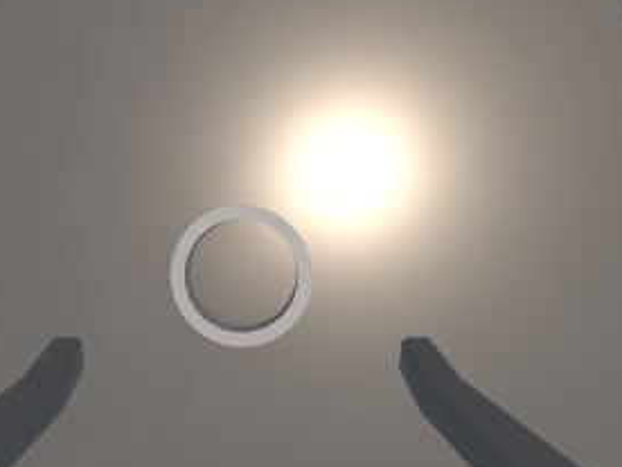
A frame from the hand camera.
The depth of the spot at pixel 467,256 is 375 millimeters.
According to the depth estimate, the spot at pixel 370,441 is 373 millimeters from the camera.
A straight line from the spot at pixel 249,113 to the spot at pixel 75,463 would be 284 millimeters long.
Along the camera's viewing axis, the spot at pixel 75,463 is 358 millimeters out.
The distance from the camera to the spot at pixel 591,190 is 380 millimeters.
